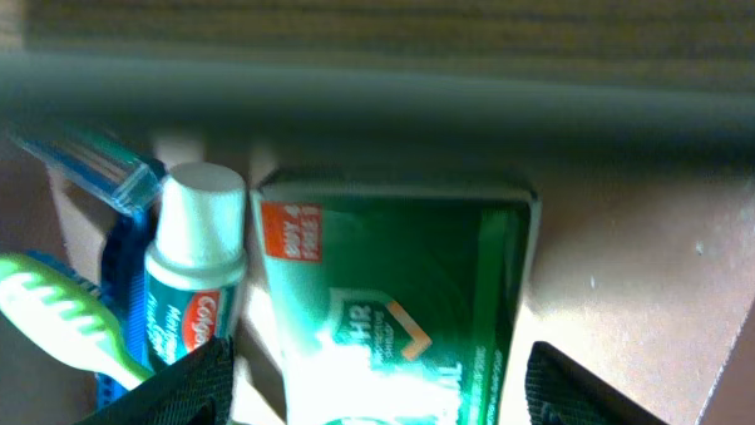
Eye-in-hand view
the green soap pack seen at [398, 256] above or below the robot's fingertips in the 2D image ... above
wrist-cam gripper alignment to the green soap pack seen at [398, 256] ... 0.2 inches to the right, 1.3 inches up
